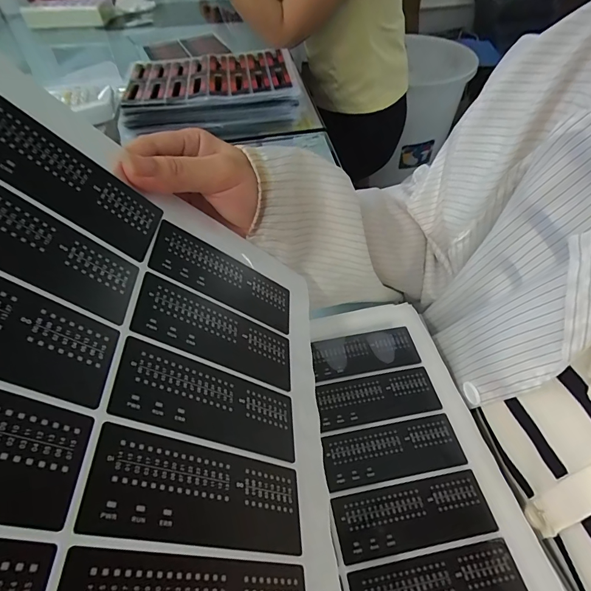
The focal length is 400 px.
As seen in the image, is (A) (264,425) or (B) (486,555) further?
(B) (486,555)

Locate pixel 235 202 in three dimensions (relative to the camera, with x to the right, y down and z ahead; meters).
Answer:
(-0.037, -0.058, 0.245)

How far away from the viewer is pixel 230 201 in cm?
24.4

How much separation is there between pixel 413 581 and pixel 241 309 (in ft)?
0.59

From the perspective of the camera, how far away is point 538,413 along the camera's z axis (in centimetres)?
23.6

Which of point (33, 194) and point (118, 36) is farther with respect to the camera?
point (118, 36)

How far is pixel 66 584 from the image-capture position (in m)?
0.11

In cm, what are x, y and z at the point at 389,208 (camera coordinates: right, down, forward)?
(8.6, -8.0, 36.3)

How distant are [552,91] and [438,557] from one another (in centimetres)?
27.8

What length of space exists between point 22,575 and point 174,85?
27.51 inches

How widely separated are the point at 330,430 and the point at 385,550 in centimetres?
7.6

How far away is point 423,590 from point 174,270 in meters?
0.22

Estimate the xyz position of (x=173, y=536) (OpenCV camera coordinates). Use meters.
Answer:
(-0.042, 0.084, 0.138)

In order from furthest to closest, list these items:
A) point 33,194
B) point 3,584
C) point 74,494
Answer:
point 33,194 → point 74,494 → point 3,584

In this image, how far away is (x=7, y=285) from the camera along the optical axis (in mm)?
142

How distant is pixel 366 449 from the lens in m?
0.27

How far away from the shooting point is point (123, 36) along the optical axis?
4.002 feet

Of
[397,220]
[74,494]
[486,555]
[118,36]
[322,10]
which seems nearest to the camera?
[74,494]

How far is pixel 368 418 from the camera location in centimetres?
28.1

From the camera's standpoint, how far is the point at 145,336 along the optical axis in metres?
0.18

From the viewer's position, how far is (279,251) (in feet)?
0.91

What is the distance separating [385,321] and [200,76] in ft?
1.77

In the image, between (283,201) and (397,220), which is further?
(397,220)
